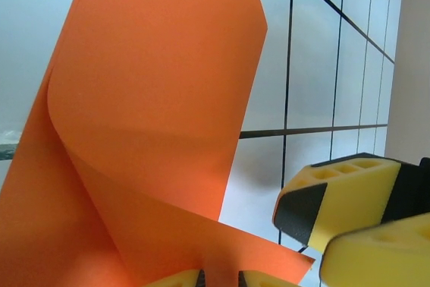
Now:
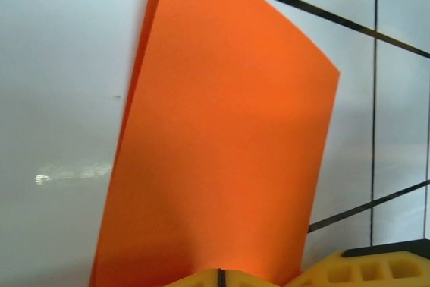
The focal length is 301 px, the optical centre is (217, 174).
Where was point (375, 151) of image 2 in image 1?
[288, 81]
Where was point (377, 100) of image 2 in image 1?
[292, 32]
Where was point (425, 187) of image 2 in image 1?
[331, 132]
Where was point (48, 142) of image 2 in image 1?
out of view
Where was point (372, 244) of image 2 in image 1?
[284, 170]
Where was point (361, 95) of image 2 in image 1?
[277, 21]
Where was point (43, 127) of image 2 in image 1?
out of view
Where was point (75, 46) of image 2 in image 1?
out of view
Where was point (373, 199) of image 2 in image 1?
[286, 127]
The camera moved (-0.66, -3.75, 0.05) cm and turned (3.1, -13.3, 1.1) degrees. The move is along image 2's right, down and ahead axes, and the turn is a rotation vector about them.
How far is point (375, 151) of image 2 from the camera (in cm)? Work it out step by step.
Match in image 1: (288, 81)
Lens distortion: small
With the camera's turn undone = (288, 81) rotated by (-3.1, 13.3, -1.1) degrees = (364, 89)
Disparity in y = 89 − 151 = -62 px
Pixels from centre = 89 − 174 = -85 px
Depth = (focal length × move down − pixels from centre × move ahead) / disparity = (301 × (-3.75) − (-85) × 0.05) / (-62) = (-1128.75 − (-4.25)) / (-62) = -1124.5 / (-62) = 18.1 cm
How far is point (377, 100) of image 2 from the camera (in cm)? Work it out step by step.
Match in image 1: (292, 32)
Lens distortion: small
With the camera's turn undone = (292, 32) rotated by (-3.1, 13.3, -1.1) degrees = (366, 38)
Disparity in y = 38 − 100 = -62 px
Pixels from centre = 38 − 174 = -136 px
Depth = (focal length × move down − pixels from centre × move ahead) / disparity = (301 × (-3.75) − (-136) × 0.05) / (-62) = (-1128.75 − (-6.8)) / (-62) = -1121.95 / (-62) = 18.1 cm
